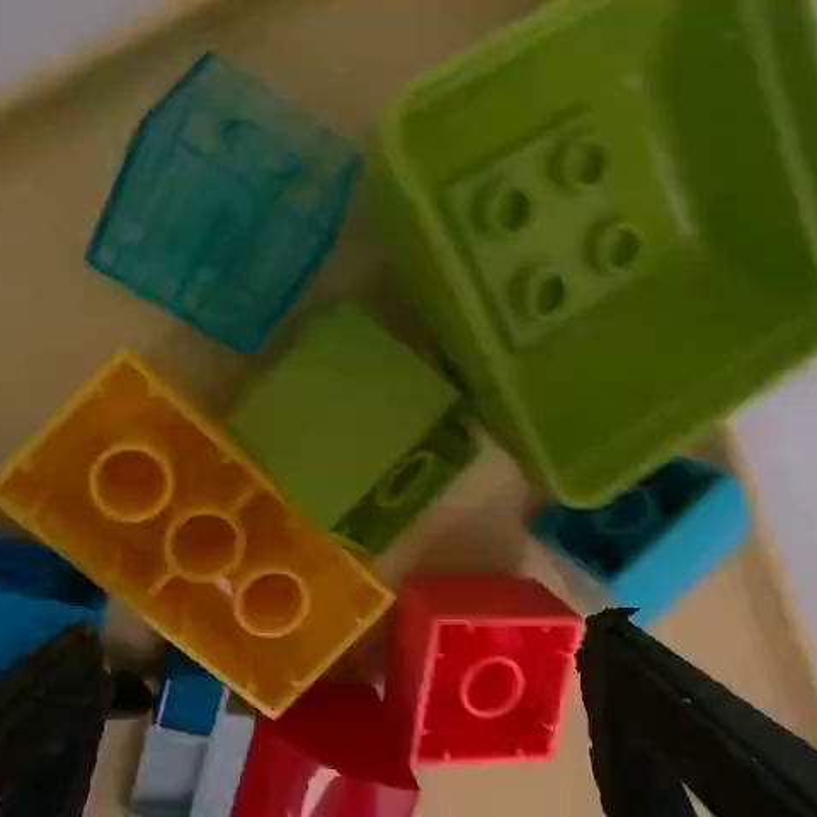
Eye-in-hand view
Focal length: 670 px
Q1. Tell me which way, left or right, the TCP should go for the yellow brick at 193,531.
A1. I'm going with left.

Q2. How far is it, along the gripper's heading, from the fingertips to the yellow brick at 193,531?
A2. 27 millimeters more.

